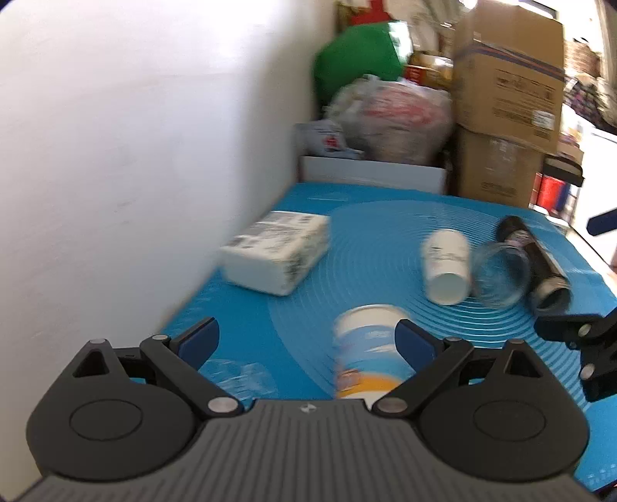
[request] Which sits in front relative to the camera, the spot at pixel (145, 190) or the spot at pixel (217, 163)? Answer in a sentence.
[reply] Looking at the spot at pixel (145, 190) and the spot at pixel (217, 163), what sits nearer the lens is the spot at pixel (145, 190).
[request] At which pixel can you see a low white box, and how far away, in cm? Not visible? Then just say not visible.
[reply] (370, 176), 66.5 cm
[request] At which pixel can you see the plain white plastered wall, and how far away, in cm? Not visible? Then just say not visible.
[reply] (127, 128), 20.2 cm
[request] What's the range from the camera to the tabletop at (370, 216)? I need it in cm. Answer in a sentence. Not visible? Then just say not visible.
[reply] From where the picture was taken, the tabletop at (370, 216) is about 52.4 cm away.
